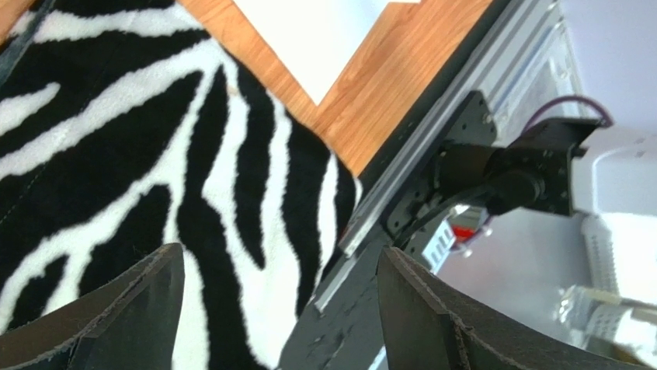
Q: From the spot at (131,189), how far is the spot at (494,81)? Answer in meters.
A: Around 0.46 meters.
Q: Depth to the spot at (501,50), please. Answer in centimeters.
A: It's 61 centimeters away.
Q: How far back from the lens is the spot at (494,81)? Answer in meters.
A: Estimated at 0.60 meters.
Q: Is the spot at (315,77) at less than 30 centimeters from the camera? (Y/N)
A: N
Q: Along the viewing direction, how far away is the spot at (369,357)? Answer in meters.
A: 0.50 meters.
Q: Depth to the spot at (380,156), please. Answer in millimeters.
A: I'd estimate 487 millimeters.
